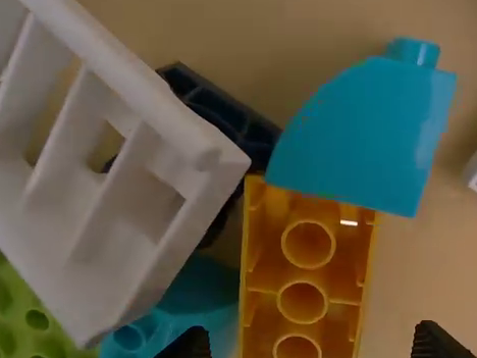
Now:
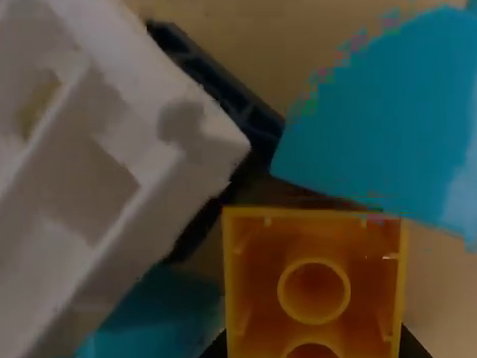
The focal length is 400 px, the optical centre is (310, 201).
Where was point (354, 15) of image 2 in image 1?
[315, 36]
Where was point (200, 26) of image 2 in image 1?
[193, 59]
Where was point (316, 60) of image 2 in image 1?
[290, 75]
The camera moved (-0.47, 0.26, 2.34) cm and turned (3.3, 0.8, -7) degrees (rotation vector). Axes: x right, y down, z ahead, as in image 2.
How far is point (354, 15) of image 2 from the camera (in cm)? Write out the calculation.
In image 1: (315, 36)
Lens distortion: small
Without the rotation = (315, 36) rotated by (-3.3, -0.8, 7) degrees = (328, 64)
Parallax in y = 64 − 15 = 49 px
Pixels from centre = 64 − 201 = -137 px
Depth = (focal length × move down − pixels from centre × move ahead) ÷ parallax = (400 × 0.26 − (-137) × 2.34) ÷ 49 = (104 − (-320.58)) ÷ 49 = 424.58 ÷ 49 = 8.7 cm
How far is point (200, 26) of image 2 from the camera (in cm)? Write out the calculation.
In image 1: (193, 59)
Lens distortion: small
Without the rotation = (193, 59) rotated by (-3.3, -0.8, 7) degrees = (206, 71)
Parallax in y = 71 − 26 = 45 px
Pixels from centre = 71 − 201 = -130 px
Depth = (focal length × move down − pixels from centre × move ahead) ÷ parallax = (400 × 0.26 − (-130) × 2.34) ÷ 45 = (104 − (-304.2)) ÷ 45 = 408.2 ÷ 45 = 9.1 cm
